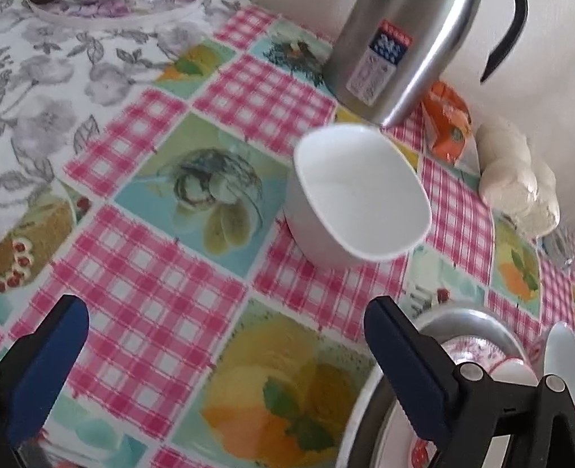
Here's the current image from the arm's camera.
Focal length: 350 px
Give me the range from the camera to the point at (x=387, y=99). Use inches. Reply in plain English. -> Looking through the camera, the point at (x=387, y=99) is about 14.2 inches away.
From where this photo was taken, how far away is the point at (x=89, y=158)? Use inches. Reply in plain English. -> Seen from the camera, the point at (x=89, y=158) lies at a depth of 9.5 inches.
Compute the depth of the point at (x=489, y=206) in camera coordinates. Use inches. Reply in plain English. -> The distance between the lens and the point at (x=489, y=206) is 15.9 inches.
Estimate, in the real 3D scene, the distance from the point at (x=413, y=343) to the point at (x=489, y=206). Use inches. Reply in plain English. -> As the crow flies, the point at (x=413, y=343) to the point at (x=489, y=206) is 15.6 inches.
